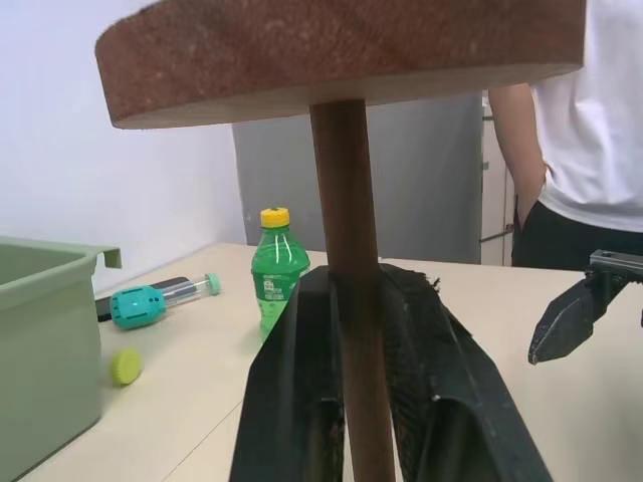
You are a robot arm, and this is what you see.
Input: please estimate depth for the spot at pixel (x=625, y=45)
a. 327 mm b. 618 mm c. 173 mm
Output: b.
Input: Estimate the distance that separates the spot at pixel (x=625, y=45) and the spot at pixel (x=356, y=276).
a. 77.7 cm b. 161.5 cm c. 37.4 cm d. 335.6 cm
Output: a.
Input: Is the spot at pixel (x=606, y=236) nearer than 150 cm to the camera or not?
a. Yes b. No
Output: a.
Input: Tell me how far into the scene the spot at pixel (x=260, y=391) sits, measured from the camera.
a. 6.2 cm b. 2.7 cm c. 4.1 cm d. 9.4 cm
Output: a.
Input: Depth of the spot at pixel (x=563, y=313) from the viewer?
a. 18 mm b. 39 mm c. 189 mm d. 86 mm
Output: c.
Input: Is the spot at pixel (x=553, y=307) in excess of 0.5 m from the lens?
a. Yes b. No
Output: b.
